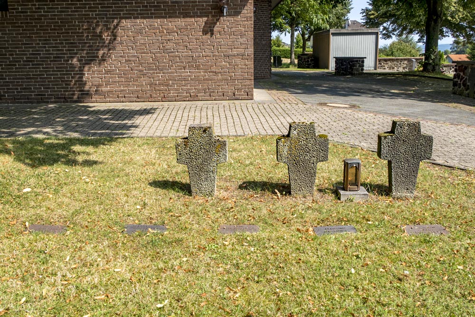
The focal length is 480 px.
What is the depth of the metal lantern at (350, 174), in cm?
556.6
